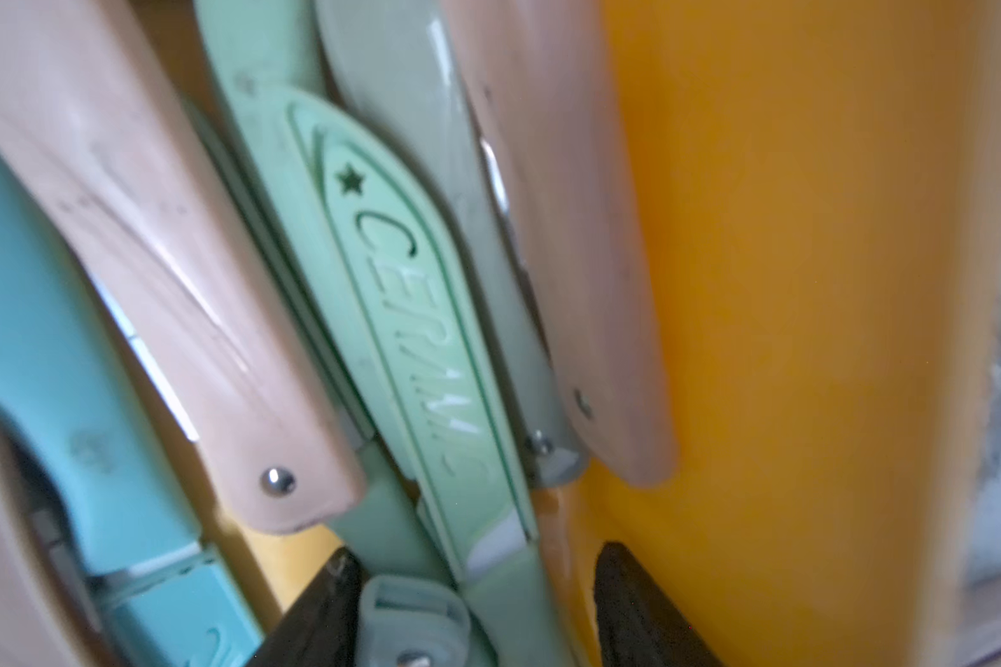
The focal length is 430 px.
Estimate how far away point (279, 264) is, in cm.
6.9
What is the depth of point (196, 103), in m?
0.068
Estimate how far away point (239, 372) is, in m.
0.064
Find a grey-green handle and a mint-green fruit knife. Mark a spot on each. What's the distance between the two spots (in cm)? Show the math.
Grey-green handle: at (412, 642), depth ≈ 8.0 cm
Mint-green fruit knife: at (418, 318), depth ≈ 6.8 cm
Offset across the image ≈ 5.6 cm
Depth offset = 8.0 - 6.8 = 1.2 cm
Total distance = √(offset across the image² + depth offset²) = √(5.6² + 1.2²) = 5.7 cm
